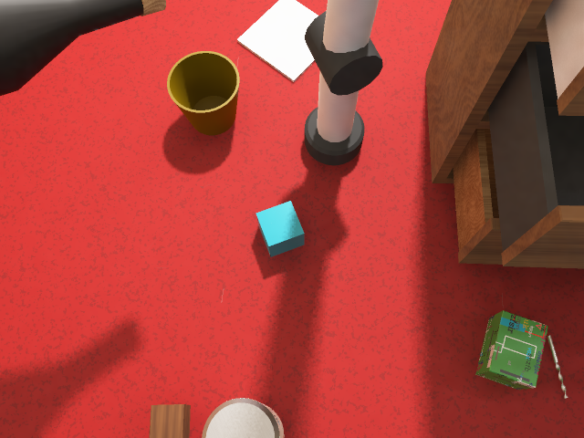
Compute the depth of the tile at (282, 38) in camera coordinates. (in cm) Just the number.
73.9
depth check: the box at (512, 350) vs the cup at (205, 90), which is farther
cup
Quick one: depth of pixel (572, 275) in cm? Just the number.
62.5
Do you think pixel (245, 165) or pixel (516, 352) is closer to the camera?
pixel (516, 352)
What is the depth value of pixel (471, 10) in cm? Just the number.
52.1
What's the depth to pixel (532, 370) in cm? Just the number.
54.5
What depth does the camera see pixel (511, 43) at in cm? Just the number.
42.0
